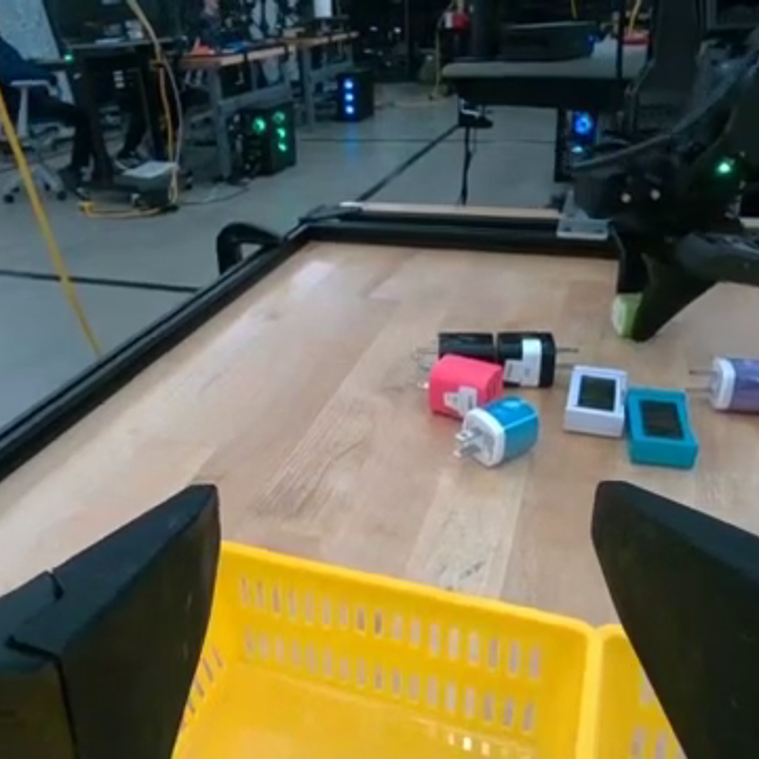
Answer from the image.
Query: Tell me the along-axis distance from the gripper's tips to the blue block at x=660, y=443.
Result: Around 25.5 centimeters
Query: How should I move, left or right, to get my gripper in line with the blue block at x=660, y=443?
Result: Right
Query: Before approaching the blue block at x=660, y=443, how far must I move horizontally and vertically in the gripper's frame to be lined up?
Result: 17.0 centimeters to the right and 10.6 centimeters down
